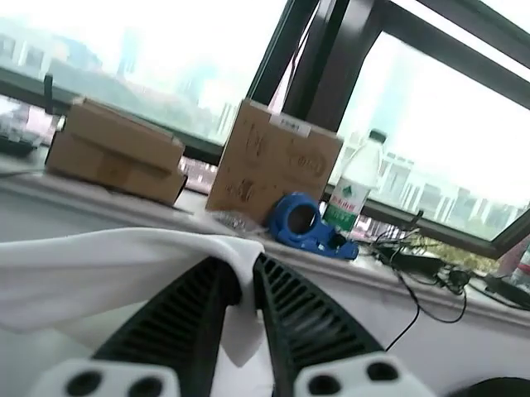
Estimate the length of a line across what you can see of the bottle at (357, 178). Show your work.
Real size ≈ 5.7 cm
Edges: (343, 171), (373, 187)
Apparent size = √((373 − 343)² + (187 − 171)²) = 34 px
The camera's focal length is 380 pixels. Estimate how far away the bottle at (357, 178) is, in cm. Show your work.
Distance from the camera = focal length × real size / apparent size = 380 × 5.7 / 34 = 63.7 cm
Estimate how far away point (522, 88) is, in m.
0.82
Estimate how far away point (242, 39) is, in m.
0.71
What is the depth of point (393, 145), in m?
0.83
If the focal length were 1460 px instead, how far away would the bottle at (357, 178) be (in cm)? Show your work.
Distance from the camera = focal length × real size / apparent size = 1460 × 5.7 / 34 = 244.8 cm
